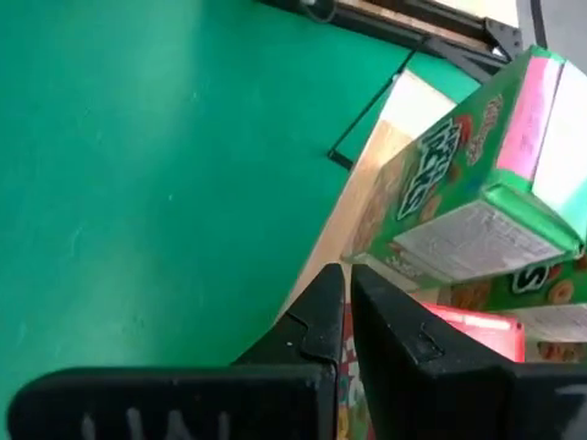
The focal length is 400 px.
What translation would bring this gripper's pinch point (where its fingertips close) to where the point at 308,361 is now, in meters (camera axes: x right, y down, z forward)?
(-0.014, 0.003, -0.049)

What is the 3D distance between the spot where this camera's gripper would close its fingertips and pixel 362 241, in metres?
0.097

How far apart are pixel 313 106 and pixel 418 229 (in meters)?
0.302

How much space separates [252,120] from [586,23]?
8.307 ft

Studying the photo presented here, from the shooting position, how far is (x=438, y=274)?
180 millimetres

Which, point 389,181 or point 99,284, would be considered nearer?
point 389,181

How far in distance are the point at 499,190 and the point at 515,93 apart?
0.043 meters

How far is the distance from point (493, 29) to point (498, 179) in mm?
510

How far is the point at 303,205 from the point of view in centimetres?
39.2

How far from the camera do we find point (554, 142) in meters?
0.125

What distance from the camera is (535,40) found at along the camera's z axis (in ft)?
6.219

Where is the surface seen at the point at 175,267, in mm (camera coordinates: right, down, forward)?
(-100, 40, 344)

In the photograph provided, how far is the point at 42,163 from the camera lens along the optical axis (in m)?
0.339

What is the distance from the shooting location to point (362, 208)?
0.240 m

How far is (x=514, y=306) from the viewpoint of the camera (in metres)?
0.175

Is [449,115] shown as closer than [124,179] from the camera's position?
Yes

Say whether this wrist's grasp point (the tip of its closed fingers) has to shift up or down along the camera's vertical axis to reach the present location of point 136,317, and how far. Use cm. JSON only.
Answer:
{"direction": "down", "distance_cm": 6.0}

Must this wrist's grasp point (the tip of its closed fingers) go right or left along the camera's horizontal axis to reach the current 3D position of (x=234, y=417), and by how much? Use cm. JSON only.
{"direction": "left", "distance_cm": 2.2}

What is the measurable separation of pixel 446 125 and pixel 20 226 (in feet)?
1.059

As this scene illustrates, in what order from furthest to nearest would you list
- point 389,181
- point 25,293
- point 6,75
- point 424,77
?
1. point 424,77
2. point 6,75
3. point 25,293
4. point 389,181

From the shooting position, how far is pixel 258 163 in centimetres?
39.1

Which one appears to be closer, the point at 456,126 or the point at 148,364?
the point at 456,126

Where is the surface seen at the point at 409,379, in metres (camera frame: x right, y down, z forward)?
(0.018, 0.024, 0.060)

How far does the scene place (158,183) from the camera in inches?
14.17

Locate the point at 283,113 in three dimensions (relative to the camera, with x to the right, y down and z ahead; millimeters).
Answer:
(-10, -111, 414)

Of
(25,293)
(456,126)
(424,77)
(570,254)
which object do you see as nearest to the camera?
(570,254)

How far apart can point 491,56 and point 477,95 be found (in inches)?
16.45
